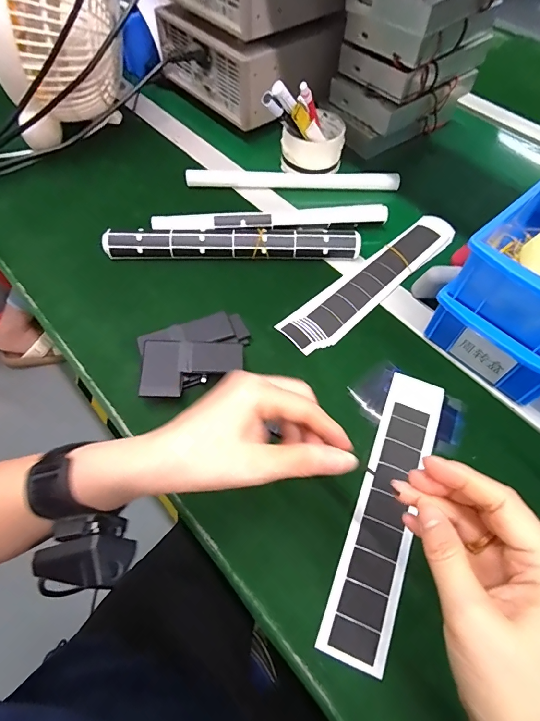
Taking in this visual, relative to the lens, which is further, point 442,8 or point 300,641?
point 442,8

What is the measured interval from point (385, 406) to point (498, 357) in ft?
0.38

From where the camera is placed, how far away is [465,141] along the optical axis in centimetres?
65.8

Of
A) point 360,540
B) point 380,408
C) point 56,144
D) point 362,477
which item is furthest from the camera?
point 56,144

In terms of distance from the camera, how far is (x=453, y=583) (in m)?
0.18

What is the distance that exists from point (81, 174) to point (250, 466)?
1.808 ft

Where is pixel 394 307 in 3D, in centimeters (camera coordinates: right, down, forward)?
(14.3, -6.0, 44.6)

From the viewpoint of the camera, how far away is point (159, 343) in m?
0.38

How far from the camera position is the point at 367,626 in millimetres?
274

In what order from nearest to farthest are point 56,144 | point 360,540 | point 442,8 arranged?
point 360,540, point 442,8, point 56,144

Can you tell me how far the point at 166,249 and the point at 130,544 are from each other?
13.00 inches

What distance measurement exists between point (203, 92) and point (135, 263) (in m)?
0.37

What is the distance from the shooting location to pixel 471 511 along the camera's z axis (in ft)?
0.71

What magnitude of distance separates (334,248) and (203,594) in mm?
436

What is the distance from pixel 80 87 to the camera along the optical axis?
523 mm

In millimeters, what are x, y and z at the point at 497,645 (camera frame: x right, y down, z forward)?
(100, 125, 162)

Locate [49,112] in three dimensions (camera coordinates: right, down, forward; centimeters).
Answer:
(-28.9, -32.3, 52.5)

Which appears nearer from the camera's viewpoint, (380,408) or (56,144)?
(380,408)

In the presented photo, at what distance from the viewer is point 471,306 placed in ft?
1.16

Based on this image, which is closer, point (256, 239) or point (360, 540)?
point (360, 540)

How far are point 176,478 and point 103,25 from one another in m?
0.59

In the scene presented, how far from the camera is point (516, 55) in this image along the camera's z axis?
2.764 ft

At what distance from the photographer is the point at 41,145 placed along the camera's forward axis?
559mm
